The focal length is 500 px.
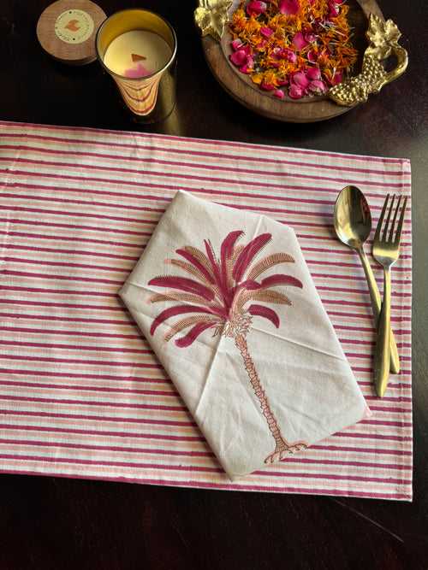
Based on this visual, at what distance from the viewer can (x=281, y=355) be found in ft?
1.65

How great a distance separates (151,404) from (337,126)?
39 centimetres

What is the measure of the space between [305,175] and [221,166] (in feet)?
0.32

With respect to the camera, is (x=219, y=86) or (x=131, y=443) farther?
(x=219, y=86)

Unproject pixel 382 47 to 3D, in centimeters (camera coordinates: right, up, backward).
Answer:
(19, 27, -57)

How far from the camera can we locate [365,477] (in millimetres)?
505

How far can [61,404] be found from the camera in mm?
503

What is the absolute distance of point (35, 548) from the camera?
0.49 meters

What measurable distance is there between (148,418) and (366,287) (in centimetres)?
27

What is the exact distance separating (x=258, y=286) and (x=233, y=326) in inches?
2.0

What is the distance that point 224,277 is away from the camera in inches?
20.4

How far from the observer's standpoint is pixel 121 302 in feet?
1.73

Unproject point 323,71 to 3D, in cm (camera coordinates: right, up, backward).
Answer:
(13, 25, -57)

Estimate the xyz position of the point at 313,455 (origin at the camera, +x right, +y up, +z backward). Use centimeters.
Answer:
(10, -17, -50)

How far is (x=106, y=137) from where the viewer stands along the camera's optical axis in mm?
568

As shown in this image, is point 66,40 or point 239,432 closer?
point 239,432

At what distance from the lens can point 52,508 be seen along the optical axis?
0.50m

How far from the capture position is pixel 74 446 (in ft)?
1.62

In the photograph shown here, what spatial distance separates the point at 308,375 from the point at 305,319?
0.06 meters

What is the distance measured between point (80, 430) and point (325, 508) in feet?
0.86
